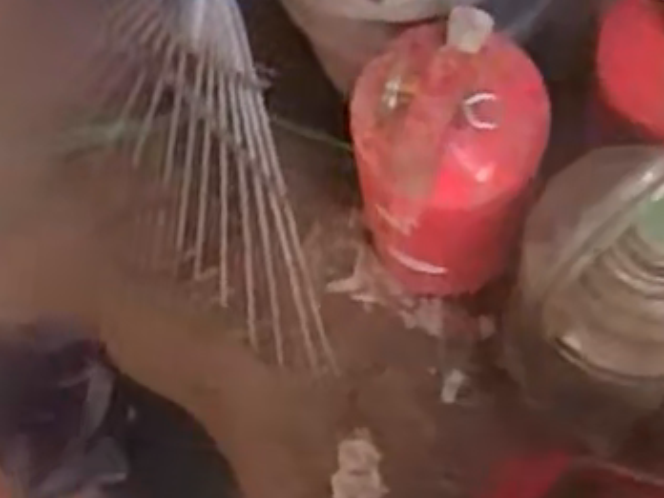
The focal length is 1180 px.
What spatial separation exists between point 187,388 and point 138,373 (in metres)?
0.053

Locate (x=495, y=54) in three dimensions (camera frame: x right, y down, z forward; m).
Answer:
(0.099, -0.118, 0.710)

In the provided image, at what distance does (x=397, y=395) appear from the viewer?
101.1 cm

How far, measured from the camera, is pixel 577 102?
98.8 cm

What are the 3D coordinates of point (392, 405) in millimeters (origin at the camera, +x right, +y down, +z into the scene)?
(52, 135, 1013)

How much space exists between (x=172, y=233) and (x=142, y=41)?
192 millimetres

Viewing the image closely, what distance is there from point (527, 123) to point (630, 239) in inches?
5.77

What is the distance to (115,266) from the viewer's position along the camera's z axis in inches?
42.11

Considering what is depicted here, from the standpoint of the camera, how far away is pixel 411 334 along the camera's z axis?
1040 millimetres

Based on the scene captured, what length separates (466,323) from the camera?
102.6cm

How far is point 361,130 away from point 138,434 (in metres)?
0.379

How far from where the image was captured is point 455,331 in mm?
1034

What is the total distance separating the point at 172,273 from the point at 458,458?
0.974 ft

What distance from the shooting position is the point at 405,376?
3.331 ft

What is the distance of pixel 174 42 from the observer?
872 millimetres

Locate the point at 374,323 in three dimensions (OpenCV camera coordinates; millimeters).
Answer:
(39, 66, 1044)

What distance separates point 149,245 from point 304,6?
33.4cm

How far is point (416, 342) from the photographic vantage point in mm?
1041
